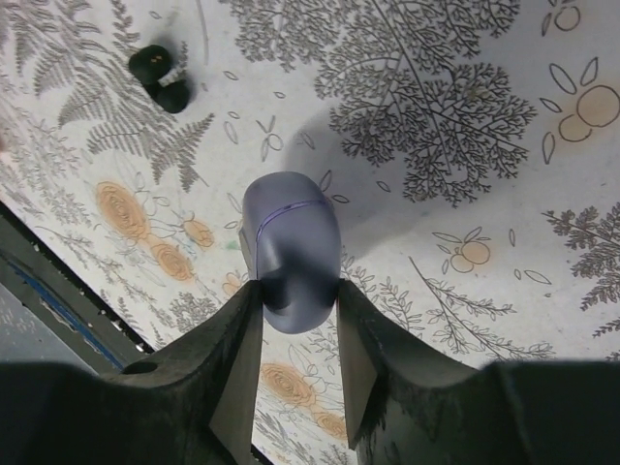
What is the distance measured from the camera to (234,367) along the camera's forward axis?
0.249 ft

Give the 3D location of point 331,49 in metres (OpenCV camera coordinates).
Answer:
(0.007, -0.059, 0.135)

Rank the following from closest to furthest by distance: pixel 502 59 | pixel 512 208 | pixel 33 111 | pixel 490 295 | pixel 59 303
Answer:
pixel 502 59, pixel 512 208, pixel 490 295, pixel 33 111, pixel 59 303

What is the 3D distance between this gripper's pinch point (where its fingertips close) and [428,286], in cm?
5.6

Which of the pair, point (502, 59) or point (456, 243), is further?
point (456, 243)

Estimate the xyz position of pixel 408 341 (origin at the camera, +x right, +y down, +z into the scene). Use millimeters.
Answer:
(21, 23, 89)

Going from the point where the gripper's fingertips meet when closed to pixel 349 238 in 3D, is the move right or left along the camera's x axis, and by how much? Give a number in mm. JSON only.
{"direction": "right", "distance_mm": 20}

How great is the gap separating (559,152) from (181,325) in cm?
24.6

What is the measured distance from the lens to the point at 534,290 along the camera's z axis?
0.493 ft

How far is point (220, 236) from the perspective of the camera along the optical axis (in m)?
0.213

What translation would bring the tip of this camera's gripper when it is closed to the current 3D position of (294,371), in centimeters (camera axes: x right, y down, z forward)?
(-0.6, 6.4, 10.4)

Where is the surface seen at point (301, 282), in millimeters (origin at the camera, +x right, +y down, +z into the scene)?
(-3, 16, 132)

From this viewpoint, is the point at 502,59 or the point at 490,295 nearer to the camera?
the point at 502,59

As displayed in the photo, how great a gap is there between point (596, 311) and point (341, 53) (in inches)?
4.83

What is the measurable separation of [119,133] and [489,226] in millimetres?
173

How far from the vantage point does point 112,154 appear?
0.216m

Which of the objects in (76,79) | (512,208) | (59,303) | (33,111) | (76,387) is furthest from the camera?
(59,303)

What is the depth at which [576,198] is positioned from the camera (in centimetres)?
12.7

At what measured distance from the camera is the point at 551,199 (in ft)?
0.428

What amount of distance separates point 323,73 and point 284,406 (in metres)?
0.226

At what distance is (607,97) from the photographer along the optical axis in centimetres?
11.0

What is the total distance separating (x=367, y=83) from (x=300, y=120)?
3.0 cm

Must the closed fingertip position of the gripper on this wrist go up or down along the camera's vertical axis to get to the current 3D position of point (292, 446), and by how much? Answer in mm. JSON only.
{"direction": "down", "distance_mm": 142}

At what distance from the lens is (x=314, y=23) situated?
133mm

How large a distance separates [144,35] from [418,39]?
0.108 metres

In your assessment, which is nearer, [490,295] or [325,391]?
[490,295]

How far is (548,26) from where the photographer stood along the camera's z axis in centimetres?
10.7
